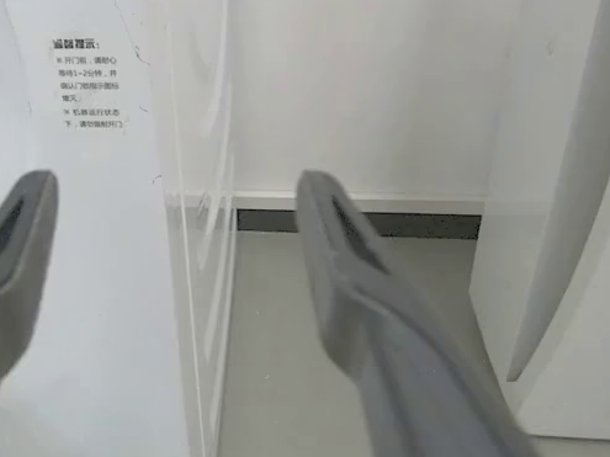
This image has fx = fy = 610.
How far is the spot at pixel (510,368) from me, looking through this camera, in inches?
The depth of the spot at pixel (510,368) is 27.1 inches.

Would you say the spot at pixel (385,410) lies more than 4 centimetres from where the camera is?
Yes.

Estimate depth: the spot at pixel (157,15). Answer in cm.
The spot at pixel (157,15) lies at roughly 27.8 centimetres from the camera.

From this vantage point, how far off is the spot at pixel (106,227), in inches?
Measured from the camera, the spot at pixel (106,227) is 12.5 inches away.

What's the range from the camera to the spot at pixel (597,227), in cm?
In camera coordinates, the spot at pixel (597,227) has a depth of 53.6 centimetres.

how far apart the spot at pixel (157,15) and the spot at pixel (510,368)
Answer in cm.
From the spot at pixel (157,15) to the spot at pixel (510,368) it is 54.7 centimetres.

